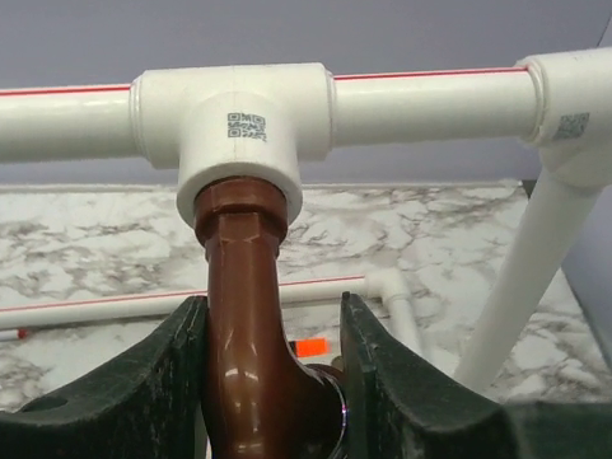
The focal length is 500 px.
Q: Is pixel x=332, y=59 or is pixel x=438, y=101 the farther one from the camera?
A: Pixel x=332, y=59.
Q: Is pixel x=500, y=48 or is pixel x=150, y=188 the farther one from the camera?
A: Pixel x=150, y=188.
Q: Is pixel x=596, y=20 or is pixel x=349, y=368 the farther one from the camera?
A: Pixel x=596, y=20.
Q: How much is the distance from pixel x=349, y=368 to pixel x=596, y=20 in millimetres?
A: 636 millimetres.
Q: I'd like the distance from the camera to pixel x=414, y=215. (in millimetres)
A: 684 millimetres.
Q: Any idea how far pixel x=150, y=188 is from pixel x=332, y=59 in millimetres?
A: 318 millimetres.
Q: How far are pixel x=414, y=215 and pixel x=500, y=48 from each other in millimetres?
A: 229 millimetres.
